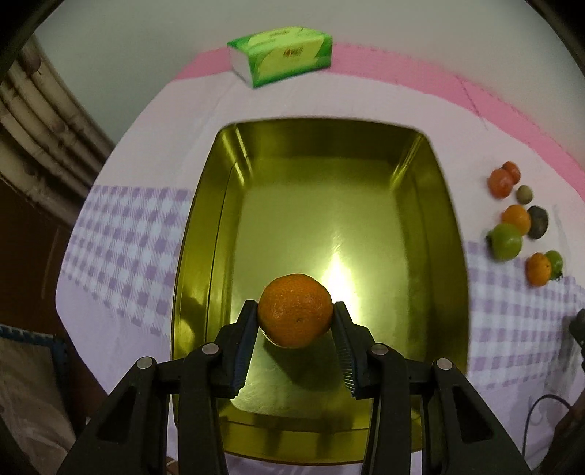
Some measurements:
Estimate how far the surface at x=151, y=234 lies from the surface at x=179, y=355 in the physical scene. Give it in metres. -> 0.130 m
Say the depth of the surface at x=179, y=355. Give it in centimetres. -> 11.0 cm
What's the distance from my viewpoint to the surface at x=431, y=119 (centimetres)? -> 21.8 cm
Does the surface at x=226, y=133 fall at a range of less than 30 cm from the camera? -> yes
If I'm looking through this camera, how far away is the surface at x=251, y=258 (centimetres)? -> 17.0 cm
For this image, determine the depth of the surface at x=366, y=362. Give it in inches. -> 2.9 in
